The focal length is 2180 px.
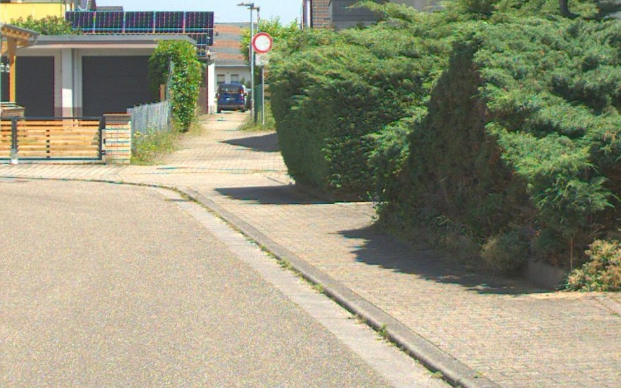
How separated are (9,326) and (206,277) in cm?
362

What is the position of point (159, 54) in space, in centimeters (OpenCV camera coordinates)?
(-443, -409, 6410)

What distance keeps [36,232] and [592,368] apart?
11.1 metres

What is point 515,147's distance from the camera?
16.4 m

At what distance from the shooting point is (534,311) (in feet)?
47.4

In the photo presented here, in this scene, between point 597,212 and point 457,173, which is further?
point 457,173

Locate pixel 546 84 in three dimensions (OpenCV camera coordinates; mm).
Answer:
(1863, -860, 17183)

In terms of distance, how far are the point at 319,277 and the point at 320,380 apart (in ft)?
20.1

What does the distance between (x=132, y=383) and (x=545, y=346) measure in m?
2.74

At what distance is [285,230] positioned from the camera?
22006 millimetres

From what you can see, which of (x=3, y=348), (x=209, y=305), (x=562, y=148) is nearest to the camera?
(x=3, y=348)

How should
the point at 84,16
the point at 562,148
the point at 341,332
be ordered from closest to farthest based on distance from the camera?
the point at 341,332 < the point at 562,148 < the point at 84,16

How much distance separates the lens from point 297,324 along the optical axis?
45.7 feet

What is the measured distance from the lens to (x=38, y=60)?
54884 millimetres

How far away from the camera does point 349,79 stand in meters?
26.2

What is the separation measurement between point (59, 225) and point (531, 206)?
723 centimetres

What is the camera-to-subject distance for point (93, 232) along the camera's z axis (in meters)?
21.8

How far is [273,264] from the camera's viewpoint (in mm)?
18596

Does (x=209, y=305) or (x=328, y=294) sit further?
(x=328, y=294)

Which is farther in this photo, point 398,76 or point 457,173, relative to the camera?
point 398,76

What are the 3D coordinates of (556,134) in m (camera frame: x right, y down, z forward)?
(1.87, -0.45, 16.54)

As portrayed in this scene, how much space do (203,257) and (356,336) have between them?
558cm

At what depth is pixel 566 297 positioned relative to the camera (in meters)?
15.1
